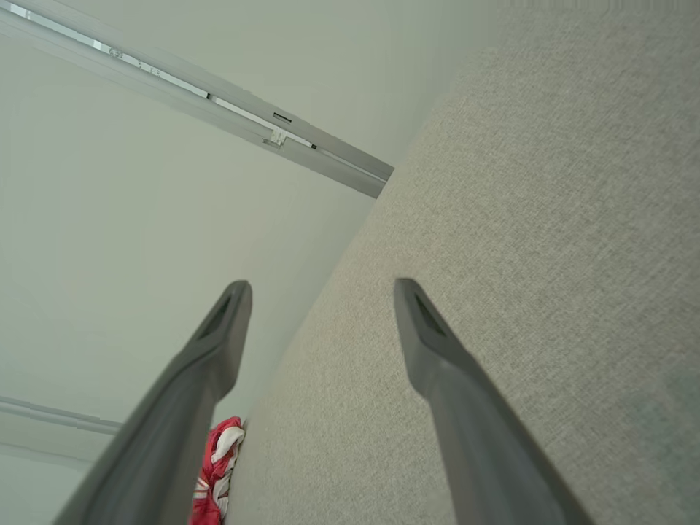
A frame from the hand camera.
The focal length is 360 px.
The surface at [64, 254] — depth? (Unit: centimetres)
71.6 centimeters.
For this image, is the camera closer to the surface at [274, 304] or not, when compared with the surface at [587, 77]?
No.
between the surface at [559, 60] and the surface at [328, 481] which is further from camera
The surface at [328, 481].
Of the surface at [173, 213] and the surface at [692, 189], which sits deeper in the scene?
The surface at [173, 213].
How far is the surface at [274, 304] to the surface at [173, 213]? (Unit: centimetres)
31.6 centimeters.
